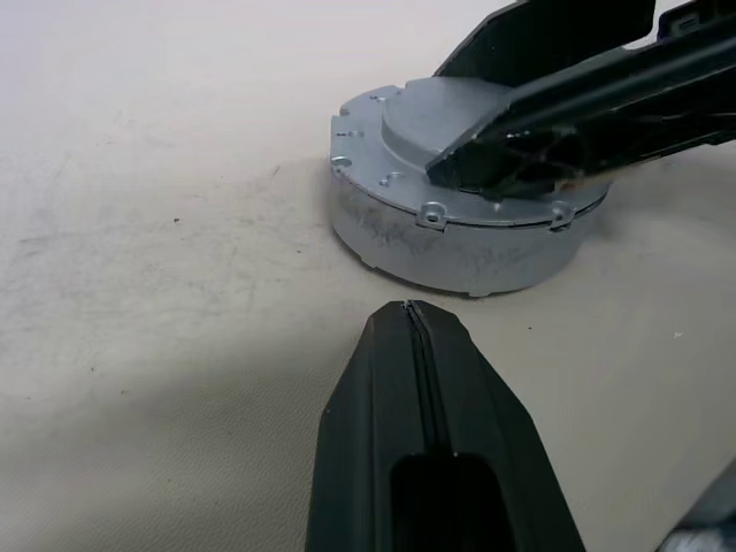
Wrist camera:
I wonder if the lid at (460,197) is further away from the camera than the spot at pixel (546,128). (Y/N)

Y

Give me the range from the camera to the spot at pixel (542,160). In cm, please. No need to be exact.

10 cm

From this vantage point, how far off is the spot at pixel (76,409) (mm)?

106 mm

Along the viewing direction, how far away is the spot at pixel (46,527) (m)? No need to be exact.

0.09 m

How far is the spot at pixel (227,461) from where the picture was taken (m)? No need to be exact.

0.10 m

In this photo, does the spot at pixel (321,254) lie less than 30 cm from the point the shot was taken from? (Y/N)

Y

